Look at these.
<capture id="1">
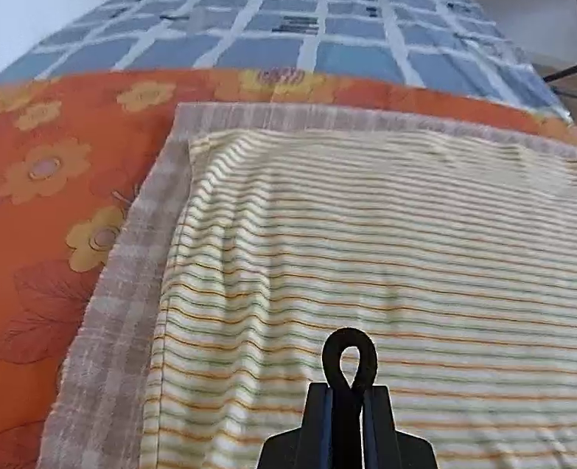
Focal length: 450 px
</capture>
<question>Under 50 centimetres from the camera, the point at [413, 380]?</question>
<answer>yes</answer>
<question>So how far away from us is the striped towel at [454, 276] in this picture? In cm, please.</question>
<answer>28.7 centimetres</answer>
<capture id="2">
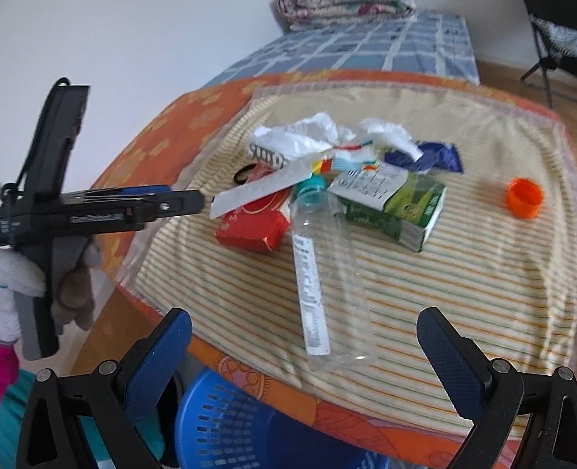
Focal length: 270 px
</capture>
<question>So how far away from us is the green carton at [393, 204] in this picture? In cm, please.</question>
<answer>22.6 centimetres</answer>
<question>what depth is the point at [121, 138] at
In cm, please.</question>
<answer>75.1 centimetres</answer>
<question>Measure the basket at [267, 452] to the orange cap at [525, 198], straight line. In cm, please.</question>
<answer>56.5 centimetres</answer>
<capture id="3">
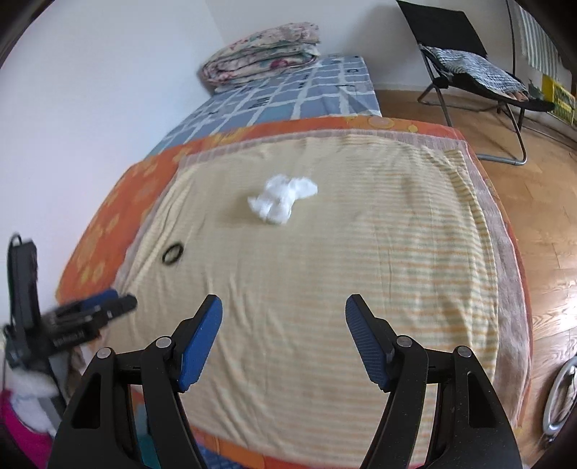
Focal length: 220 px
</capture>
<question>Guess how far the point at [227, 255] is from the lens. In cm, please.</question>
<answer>28.9 centimetres</answer>
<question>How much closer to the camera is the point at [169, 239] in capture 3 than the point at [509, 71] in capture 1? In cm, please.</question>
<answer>32.4 centimetres</answer>
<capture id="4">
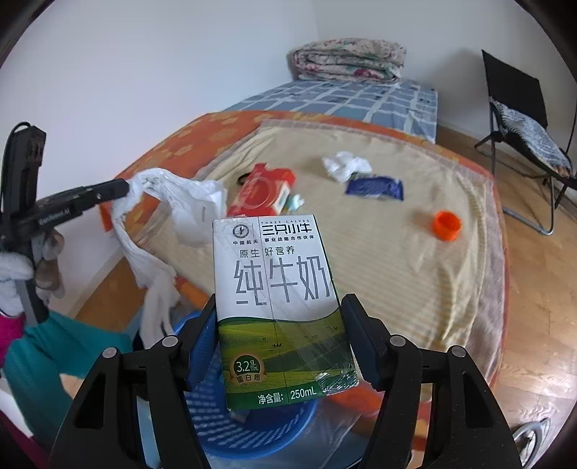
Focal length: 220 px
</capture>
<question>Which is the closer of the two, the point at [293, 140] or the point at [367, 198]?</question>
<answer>the point at [367, 198]</answer>
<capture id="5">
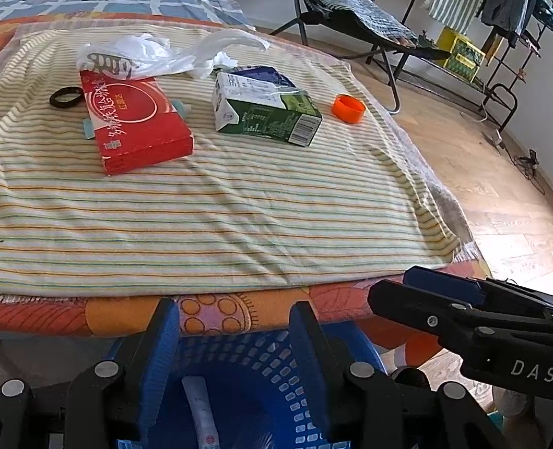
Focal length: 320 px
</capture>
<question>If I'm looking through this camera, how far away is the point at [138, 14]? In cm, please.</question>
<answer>51.7 centimetres</answer>
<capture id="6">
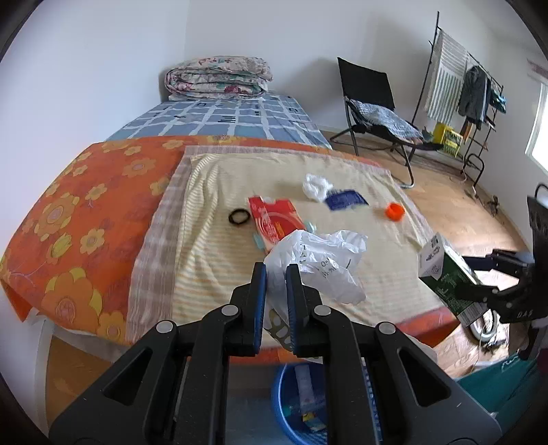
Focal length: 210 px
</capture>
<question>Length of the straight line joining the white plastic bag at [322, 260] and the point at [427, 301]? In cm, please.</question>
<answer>31.4 centimetres</answer>
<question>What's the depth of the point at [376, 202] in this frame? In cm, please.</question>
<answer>48.7 centimetres</answer>
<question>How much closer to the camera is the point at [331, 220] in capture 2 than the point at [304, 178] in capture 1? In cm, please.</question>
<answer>6.9 centimetres</answer>
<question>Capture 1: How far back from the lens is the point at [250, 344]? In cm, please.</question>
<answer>24.6 centimetres</answer>
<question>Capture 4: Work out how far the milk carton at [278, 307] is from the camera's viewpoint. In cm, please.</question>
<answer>10.3 centimetres</answer>
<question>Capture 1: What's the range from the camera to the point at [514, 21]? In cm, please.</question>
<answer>150.8 centimetres</answer>
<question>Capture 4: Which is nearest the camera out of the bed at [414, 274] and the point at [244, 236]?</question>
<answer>the point at [244, 236]</answer>
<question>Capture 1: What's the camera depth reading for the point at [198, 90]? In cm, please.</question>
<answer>50.4 centimetres</answer>
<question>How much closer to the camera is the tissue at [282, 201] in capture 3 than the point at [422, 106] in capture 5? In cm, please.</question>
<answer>142.0 centimetres</answer>
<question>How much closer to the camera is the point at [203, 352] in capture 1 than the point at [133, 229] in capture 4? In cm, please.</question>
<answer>17.6 centimetres</answer>
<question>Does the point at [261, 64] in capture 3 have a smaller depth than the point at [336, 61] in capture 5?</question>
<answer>no</answer>
